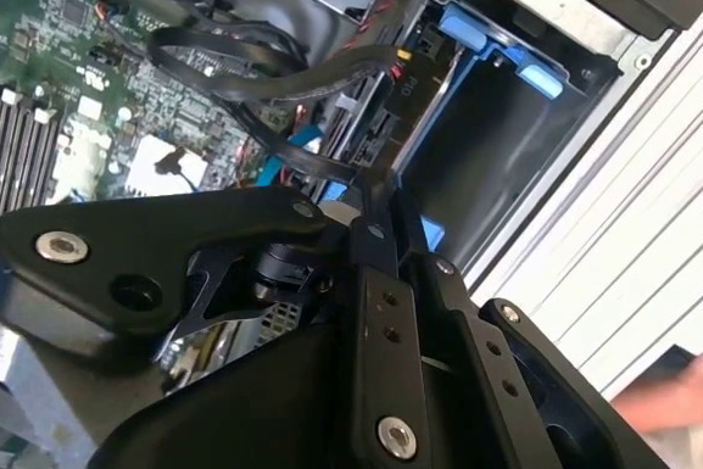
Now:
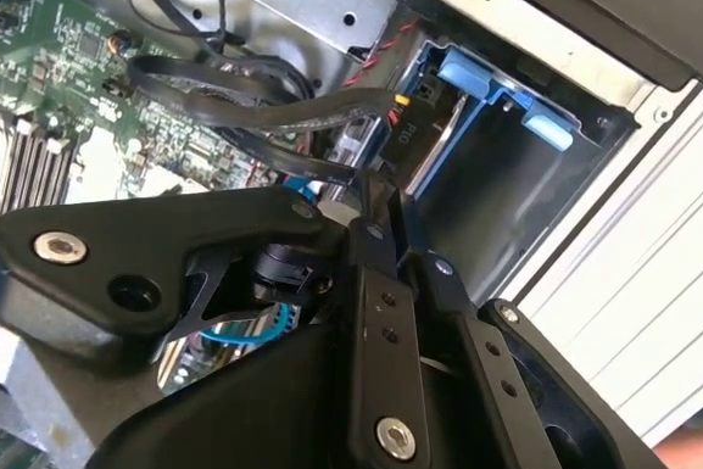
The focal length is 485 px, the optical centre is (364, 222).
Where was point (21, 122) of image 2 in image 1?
[6, 91]
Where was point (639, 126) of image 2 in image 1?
[621, 73]
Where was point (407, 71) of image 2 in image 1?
[409, 27]
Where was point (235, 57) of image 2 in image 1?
[224, 22]
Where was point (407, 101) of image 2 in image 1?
[409, 56]
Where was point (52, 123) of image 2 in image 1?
[38, 93]
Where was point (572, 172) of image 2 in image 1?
[558, 121]
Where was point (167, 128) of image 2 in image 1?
[157, 96]
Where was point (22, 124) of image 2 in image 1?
[7, 94]
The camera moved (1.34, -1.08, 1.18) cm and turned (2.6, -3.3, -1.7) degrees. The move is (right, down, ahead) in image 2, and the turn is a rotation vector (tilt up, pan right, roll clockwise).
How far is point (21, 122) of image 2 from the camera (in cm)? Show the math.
Same point in image 1: (6, 91)
Lens distortion: small
Corrected for the turn = (6, 91) rotated by (-2.6, 3.3, 1.7) degrees = (55, 109)
Shift in x = 55 - 21 = 34 px
Pixels from centre = 55 - 364 = -309 px
Depth = (focal length · move right - pixels from centre · move ahead) / shift = (485 · 1.34 - (-309) · 1.18) / 34 = (649.9 - (-364.62)) / 34 = 1014.52 / 34 = 29.8 cm
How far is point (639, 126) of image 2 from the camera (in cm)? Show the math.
Same point in image 1: (621, 73)
Lens distortion: small
Corrected for the turn = (621, 73) rotated by (-2.6, 3.3, 1.7) degrees = (659, 100)
Shift in y = 100 - 126 = -26 px
Pixels from centre = 100 - 222 = -122 px
Depth = (focal length · move down - pixels from centre · move ahead) / shift = (485 · (-1.08) - (-122) · 1.18) / (-26) = (-523.8 - (-143.96)) / (-26) = -379.84 / (-26) = 14.6 cm
